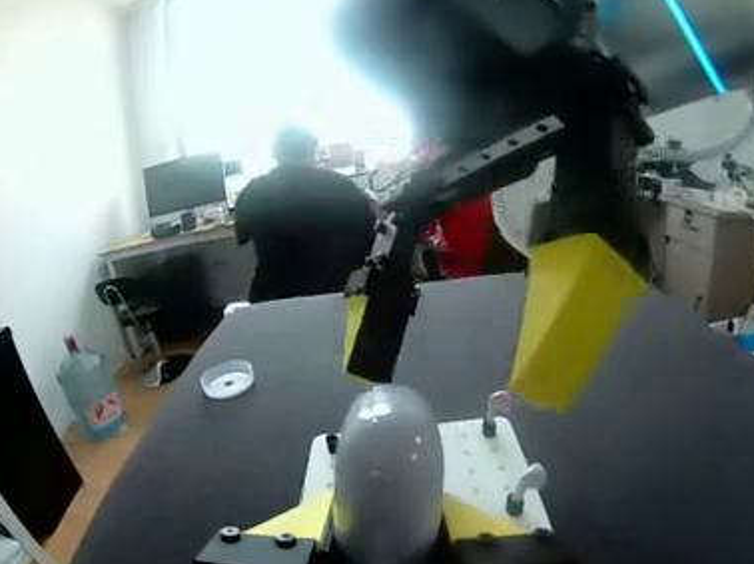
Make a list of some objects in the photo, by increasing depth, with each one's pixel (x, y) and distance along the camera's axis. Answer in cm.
1. white round dish: [228, 379]; 45.0 cm
2. clear plastic water jug: [84, 377]; 148.0 cm
3. black stool: [132, 303]; 192.9 cm
4. black computer monitor: [192, 182]; 226.4 cm

